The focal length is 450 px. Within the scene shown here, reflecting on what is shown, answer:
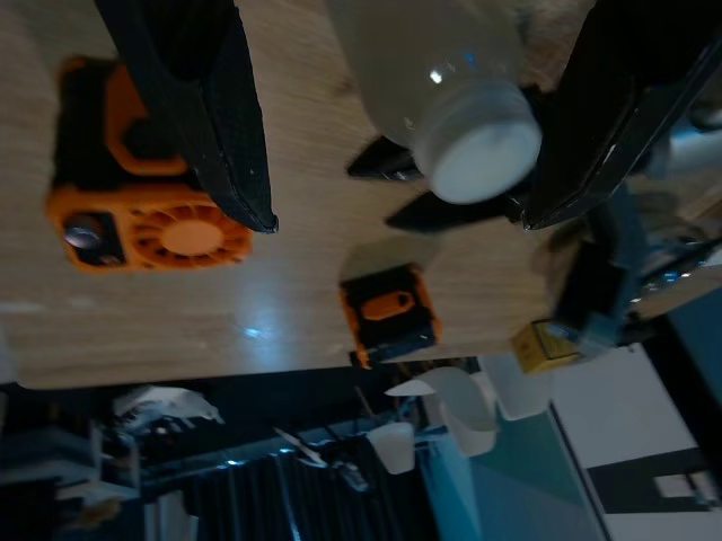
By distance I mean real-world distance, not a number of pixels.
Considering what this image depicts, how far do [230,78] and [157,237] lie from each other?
0.132 m

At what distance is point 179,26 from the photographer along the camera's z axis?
65mm

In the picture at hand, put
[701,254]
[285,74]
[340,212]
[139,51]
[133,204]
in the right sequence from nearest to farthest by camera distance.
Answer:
[139,51] < [133,204] < [285,74] < [340,212] < [701,254]

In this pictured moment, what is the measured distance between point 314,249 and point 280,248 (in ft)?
0.099

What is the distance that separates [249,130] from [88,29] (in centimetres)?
14.8

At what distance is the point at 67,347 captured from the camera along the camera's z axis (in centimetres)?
42.4

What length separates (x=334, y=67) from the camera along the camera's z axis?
22.8 cm

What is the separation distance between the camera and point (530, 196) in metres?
0.110

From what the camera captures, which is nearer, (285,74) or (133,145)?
(133,145)

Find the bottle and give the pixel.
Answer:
[446,90]

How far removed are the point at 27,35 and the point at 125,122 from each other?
0.183ft

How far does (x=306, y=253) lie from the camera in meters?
0.381

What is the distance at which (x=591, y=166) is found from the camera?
0.262 feet

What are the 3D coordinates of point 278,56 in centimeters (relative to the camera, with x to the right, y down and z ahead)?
(-3.9, -10.7, 21.6)

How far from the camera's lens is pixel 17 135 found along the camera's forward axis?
21.3cm

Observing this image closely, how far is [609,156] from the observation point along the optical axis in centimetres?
7.6

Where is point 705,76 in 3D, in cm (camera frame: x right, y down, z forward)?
(5.1, -2.9, 6.5)

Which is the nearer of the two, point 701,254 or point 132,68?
point 132,68
